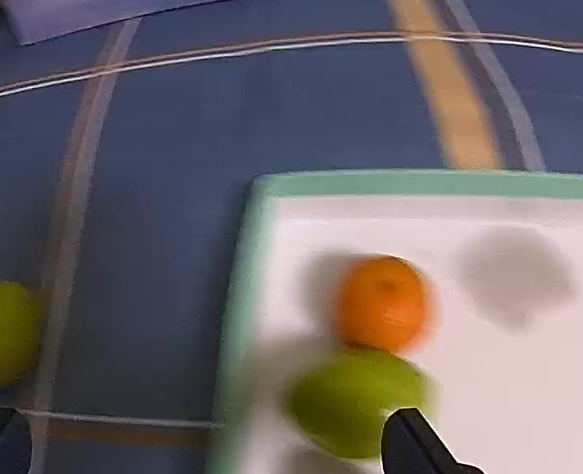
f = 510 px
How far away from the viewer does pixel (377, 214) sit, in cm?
22.1 centimeters
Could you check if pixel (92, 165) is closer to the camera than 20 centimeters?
nope
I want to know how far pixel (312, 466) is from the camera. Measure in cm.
17.2 centimeters
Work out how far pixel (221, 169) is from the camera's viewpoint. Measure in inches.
9.8 inches
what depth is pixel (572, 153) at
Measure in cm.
23.2 centimeters
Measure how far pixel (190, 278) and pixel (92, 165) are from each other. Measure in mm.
96 millimeters
